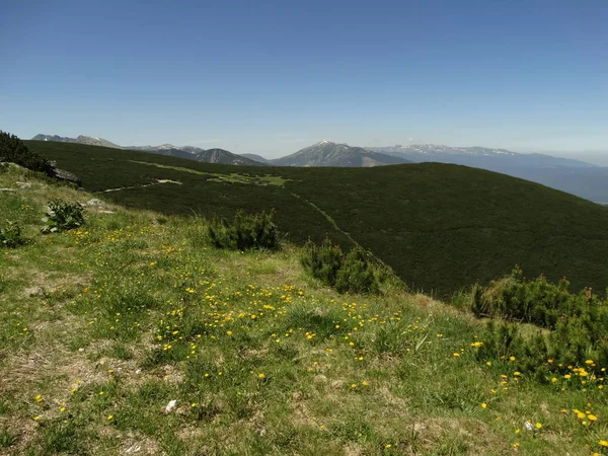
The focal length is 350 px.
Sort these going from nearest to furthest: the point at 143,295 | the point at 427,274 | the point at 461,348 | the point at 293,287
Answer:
the point at 461,348 < the point at 143,295 < the point at 293,287 < the point at 427,274

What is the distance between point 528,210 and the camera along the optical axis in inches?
2985

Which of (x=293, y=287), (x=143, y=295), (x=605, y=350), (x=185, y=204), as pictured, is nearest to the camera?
(x=605, y=350)

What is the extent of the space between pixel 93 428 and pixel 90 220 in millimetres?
13730

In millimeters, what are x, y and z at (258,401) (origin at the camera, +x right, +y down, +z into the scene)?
(-675, 2603, 5270)

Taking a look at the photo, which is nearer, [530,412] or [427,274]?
[530,412]

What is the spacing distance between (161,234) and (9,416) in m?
10.8

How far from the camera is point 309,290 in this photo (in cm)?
1037

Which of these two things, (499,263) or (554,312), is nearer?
(554,312)

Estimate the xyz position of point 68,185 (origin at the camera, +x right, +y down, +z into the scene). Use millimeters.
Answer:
(-18539, -3309, 27688)

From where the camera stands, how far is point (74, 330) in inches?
285

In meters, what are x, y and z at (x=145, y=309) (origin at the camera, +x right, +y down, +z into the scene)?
(-3.70, 1.91, 8.22)

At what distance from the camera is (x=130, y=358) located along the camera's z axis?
6398 mm

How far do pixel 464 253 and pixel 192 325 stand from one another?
57.9 meters

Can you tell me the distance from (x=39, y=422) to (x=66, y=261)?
768cm

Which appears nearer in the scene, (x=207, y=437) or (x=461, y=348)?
(x=207, y=437)

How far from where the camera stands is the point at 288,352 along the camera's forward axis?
6.56 m

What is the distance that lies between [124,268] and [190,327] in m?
4.89

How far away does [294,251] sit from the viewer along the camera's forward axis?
14.9 metres

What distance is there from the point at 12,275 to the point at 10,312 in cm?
263

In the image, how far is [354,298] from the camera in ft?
33.2

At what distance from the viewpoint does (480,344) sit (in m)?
6.59

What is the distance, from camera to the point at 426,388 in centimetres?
550
